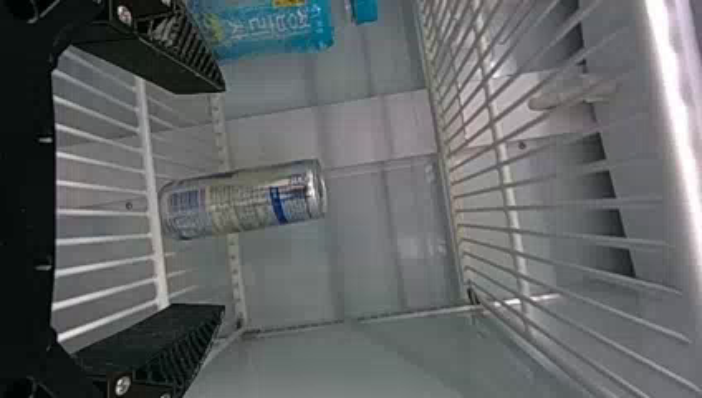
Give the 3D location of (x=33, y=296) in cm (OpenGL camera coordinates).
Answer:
(-7.0, -2.1, -7.8)

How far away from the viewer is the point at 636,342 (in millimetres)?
269

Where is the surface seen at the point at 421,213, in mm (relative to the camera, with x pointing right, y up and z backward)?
(83, -20, -464)

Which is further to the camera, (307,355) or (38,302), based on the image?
(307,355)

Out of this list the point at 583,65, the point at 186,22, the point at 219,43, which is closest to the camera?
the point at 186,22

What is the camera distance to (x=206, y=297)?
1.338 feet

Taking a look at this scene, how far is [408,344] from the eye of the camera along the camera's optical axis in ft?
1.107

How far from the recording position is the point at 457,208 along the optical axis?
1.431 feet

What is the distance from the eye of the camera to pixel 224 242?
1.476 ft

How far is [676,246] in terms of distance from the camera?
0.119 m

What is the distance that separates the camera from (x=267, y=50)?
13.21 inches

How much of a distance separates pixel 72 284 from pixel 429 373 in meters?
0.466

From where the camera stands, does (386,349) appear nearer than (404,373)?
No

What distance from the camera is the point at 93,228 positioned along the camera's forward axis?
1.517ft

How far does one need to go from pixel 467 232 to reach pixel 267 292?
0.868 feet

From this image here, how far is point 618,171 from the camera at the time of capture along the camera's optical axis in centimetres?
42.0

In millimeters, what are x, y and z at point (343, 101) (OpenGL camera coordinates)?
(-17, 125, -473)

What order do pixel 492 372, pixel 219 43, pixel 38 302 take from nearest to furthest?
pixel 38 302 < pixel 492 372 < pixel 219 43

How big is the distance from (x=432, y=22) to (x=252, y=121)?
256 millimetres

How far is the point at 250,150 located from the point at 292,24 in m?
0.192

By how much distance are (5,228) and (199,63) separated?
99 mm

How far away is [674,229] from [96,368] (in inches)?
7.29

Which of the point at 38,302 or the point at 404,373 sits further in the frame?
the point at 404,373
